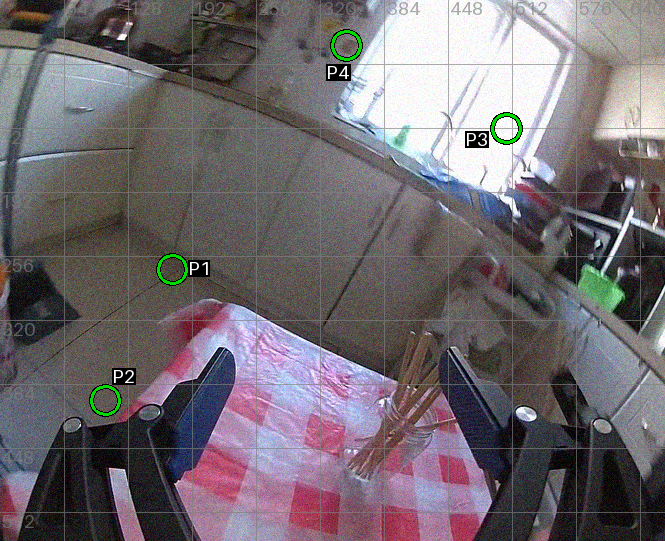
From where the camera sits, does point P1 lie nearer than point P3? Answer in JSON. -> {"result": true}
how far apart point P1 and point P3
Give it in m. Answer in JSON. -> {"result_m": 1.96}
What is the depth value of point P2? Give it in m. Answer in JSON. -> {"result_m": 0.56}
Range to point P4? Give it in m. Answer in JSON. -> {"result_m": 1.31}
